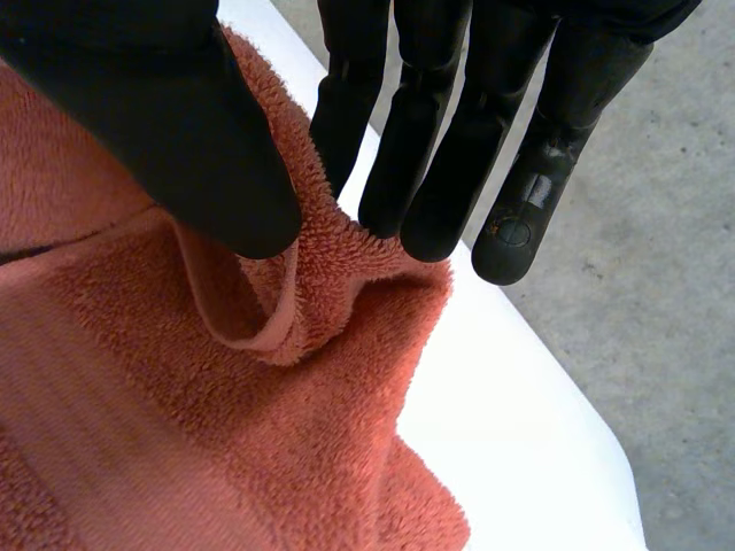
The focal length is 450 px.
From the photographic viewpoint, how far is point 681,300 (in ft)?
1.769

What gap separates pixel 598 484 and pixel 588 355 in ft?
0.605

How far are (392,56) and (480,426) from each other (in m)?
0.482

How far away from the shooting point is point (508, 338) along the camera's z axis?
0.524m

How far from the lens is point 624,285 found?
0.560 m

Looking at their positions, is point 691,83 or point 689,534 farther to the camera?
point 689,534

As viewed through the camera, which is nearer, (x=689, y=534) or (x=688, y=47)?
(x=688, y=47)

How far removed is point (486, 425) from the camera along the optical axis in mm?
360

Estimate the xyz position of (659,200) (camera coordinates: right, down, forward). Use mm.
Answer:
(345, -83, 522)

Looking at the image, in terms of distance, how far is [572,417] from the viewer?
52.6cm

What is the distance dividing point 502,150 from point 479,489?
42.1 centimetres

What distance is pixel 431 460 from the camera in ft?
0.925

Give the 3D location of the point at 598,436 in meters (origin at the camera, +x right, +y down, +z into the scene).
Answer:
(0.292, 0.204, 0.556)

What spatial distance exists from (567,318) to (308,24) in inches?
21.39

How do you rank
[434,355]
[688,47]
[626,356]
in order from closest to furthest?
[434,355]
[688,47]
[626,356]

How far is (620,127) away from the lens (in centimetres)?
51.9

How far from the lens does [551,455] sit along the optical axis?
41.7cm

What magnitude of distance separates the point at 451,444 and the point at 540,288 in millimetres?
356

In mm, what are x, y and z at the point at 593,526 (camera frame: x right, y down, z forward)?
(202, 224, 393)

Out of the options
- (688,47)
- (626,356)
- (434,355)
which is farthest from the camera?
(626,356)

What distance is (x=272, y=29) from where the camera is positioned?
0.574m

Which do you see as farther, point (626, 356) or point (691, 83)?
point (626, 356)

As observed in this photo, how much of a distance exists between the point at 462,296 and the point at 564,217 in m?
0.191
